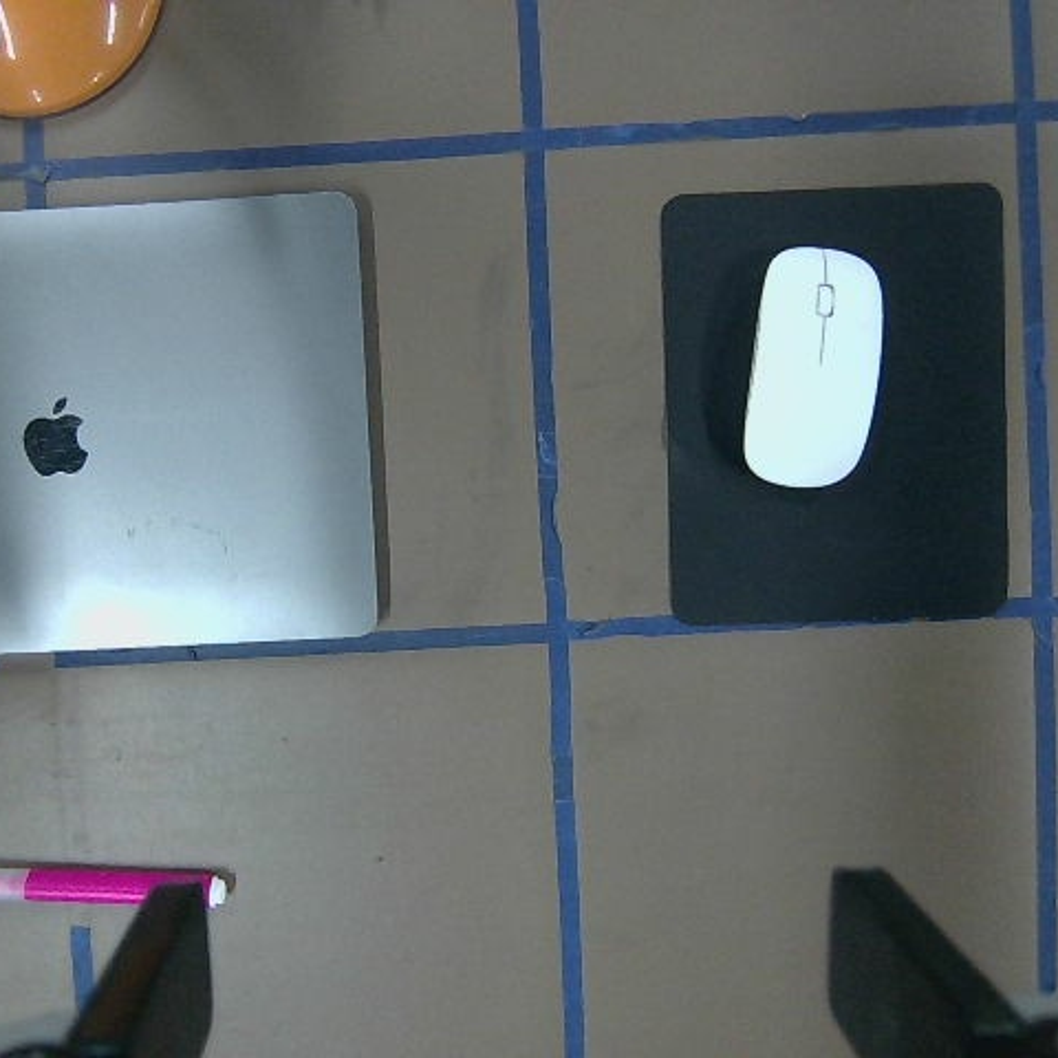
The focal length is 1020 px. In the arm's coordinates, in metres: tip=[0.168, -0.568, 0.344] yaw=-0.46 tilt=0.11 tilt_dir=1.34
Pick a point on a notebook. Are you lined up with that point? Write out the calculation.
Notebook: pixel (42, 428)
Spot straight below the gripper: (483, 657)
Gap right in the picture ~ -0.211 m
Gap up in the picture ~ 0.117 m
Picture right, in the arm's axes = (cos(yaw), sin(yaw)) = (cos(-0.46), sin(-0.46)) = (0.896, -0.444)
Picture up, in the arm's axes = (-sin(yaw), cos(yaw)) = (0.444, 0.896)
Move = gap right * picture right + gap up * picture up = -0.211 * (0.896, -0.444) + 0.117 * (0.444, 0.896) = (-0.137, 0.199) m
New position = tip + move = (0.168, -0.568) + (-0.137, 0.199) = (0.031, -0.369) m
Length of the move = sqrt((-0.137)**2 + 0.199**2) = 0.242 m
Lined up (within 0.02 m)? 0.242 >= 0.02, so no
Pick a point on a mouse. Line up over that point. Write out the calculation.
Mouse: pixel (816, 364)
Spot straight below the gripper: (483, 657)
Gap right in the picture ~ 0.156 m
Gap up in the picture ~ 0.135 m
Picture right, in the arm's axes = (cos(yaw), sin(yaw)) = (cos(-0.46), sin(-0.46)) = (0.896, -0.444)
Picture up, in the arm's axes = (-sin(yaw), cos(yaw)) = (0.444, 0.896)
Move = gap right * picture right + gap up * picture up = 0.156 * (0.896, -0.444) + 0.135 * (0.444, 0.896) = (0.200, 0.052) m
New position = tip + move = (0.168, -0.568) + (0.200, 0.052) = (0.368, -0.516) m
Length of the move = sqrt(0.200**2 + 0.052**2) = 0.207 m
Already lined up (within 0.02 m)? 0.207 >= 0.02, so no
